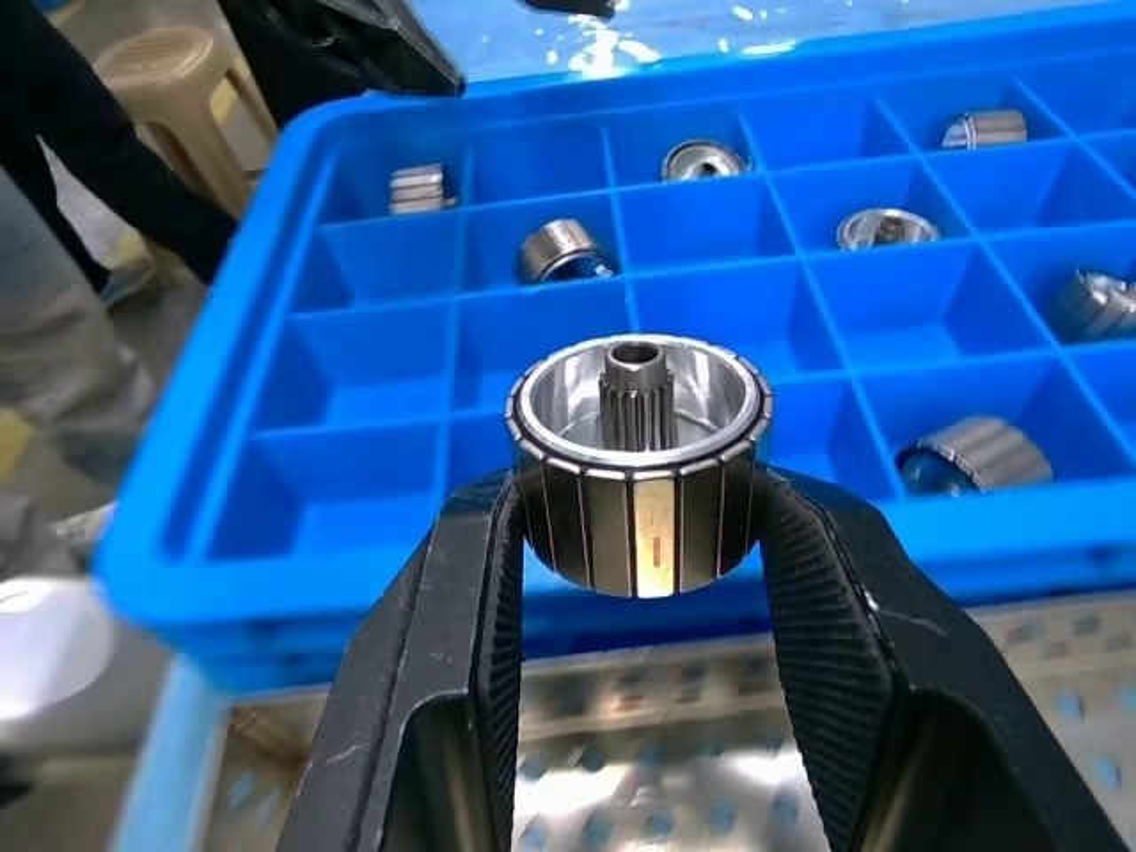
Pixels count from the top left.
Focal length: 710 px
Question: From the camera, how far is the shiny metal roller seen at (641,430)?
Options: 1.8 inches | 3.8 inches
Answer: 3.8 inches

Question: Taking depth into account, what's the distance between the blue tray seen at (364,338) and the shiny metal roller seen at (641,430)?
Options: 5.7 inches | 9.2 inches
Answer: 5.7 inches

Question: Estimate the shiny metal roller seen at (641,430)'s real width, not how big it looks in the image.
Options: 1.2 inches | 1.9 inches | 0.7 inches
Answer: 1.2 inches

